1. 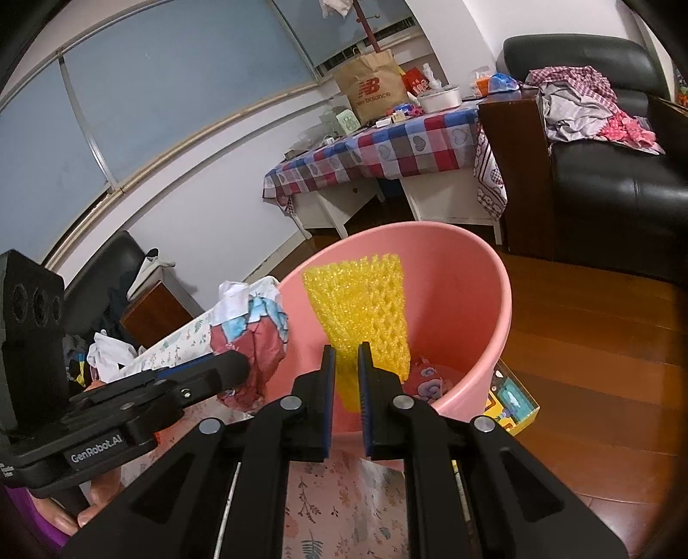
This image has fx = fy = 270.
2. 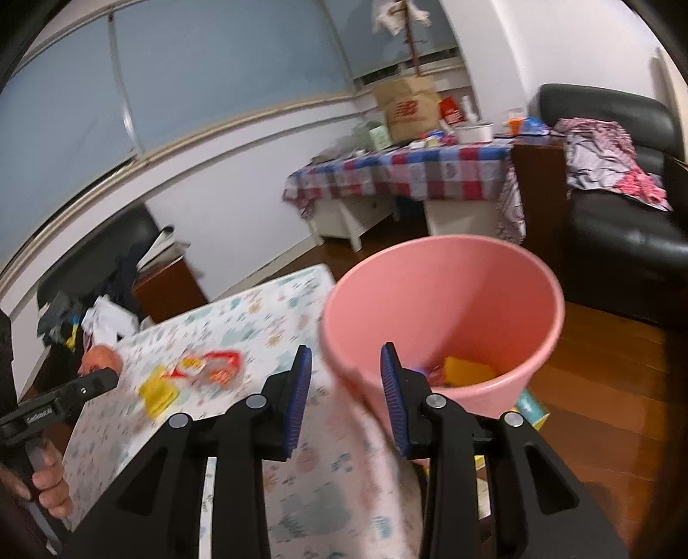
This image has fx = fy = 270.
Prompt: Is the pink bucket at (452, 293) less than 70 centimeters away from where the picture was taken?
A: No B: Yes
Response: B

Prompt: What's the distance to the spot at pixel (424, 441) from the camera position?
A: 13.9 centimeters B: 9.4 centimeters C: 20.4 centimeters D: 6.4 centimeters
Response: D

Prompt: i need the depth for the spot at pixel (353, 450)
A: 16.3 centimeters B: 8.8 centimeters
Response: A

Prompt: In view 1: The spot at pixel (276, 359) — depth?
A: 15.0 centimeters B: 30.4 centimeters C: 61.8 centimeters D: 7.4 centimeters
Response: A

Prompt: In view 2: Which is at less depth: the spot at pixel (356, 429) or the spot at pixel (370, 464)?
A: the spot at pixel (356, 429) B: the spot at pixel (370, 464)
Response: B

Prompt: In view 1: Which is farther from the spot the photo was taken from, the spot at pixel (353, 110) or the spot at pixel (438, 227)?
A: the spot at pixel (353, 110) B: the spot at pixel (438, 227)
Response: A

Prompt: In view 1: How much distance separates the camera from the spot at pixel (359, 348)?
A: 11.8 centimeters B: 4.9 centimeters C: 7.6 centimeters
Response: A

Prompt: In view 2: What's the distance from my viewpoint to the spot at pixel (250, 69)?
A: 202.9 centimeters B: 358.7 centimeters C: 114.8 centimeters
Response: C

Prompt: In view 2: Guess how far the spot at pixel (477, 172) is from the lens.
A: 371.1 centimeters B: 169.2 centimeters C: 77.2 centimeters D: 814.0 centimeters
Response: C

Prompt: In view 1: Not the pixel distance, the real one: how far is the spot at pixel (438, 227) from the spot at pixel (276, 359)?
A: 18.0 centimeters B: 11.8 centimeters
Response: A

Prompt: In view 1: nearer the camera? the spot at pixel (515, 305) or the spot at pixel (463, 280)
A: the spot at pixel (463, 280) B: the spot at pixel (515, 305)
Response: A

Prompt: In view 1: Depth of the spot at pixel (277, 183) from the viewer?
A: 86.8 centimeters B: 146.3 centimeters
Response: B

